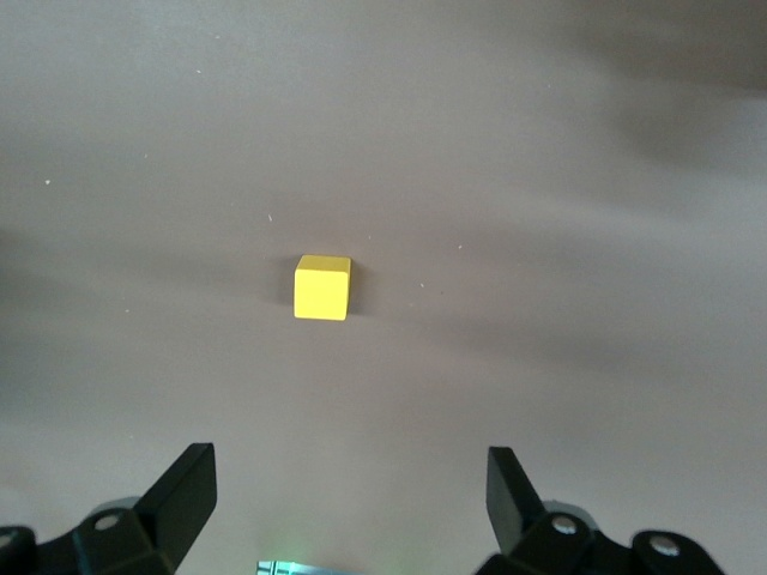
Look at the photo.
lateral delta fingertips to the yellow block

49 millimeters left

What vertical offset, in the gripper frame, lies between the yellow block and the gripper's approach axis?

21 millimeters up

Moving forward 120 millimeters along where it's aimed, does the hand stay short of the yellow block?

yes

